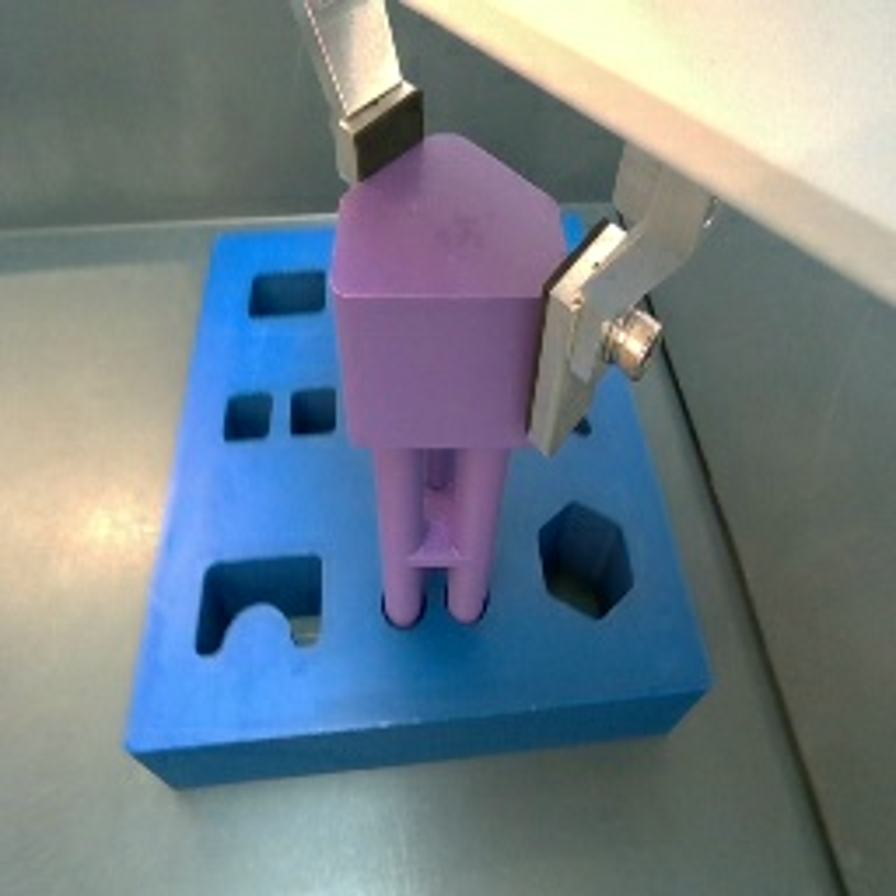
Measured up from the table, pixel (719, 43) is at 23.2cm.
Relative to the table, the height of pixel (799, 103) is 23.2cm.
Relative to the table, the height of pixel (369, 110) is 19.2cm.
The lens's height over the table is 26.3cm.
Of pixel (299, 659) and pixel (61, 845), pixel (61, 845) is lower.
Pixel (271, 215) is 0.0cm above the table.
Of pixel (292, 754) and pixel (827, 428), pixel (292, 754) is lower.
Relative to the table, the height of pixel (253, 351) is 5.0cm.
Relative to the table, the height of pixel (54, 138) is 4.9cm.
